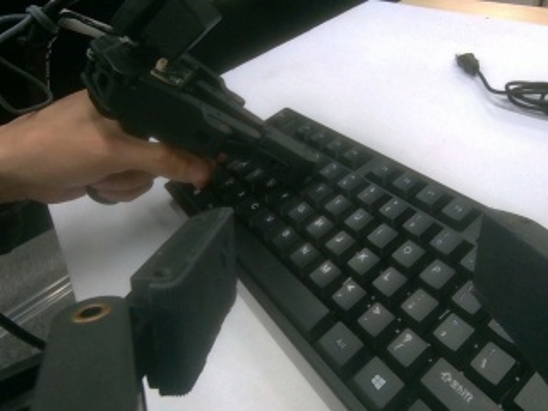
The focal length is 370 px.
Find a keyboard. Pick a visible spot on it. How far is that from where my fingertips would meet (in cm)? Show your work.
Where the fingertips would meet: at (350, 227), depth: about 11.2 cm
Keyboard: at (355, 242), depth: about 20.8 cm
Ahead = object depth - fingertip depth = 20.8 - 11.2 = 9.6 cm
Right of the fingertips: about 1.0 cm
Down from the fingertips: about 1.4 cm
Distance = sqrt(ahead^2 + right^2 + down^2) = sqrt(9.6^2 + 1.0^2 + 1.4^2) = 9.8 cm
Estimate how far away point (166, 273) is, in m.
0.070
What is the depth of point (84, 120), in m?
0.208
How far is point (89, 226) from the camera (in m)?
0.303
